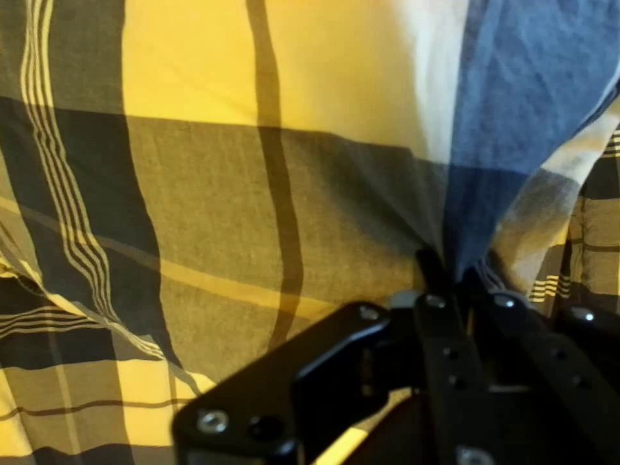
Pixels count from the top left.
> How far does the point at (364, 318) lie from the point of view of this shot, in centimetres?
11.7 centimetres
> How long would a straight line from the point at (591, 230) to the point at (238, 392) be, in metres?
0.761 metres
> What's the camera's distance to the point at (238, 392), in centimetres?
9.3 centimetres
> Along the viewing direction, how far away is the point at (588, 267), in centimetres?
72.4 centimetres
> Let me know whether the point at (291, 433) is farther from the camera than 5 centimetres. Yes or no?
yes
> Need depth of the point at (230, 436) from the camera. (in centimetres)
8.4 centimetres
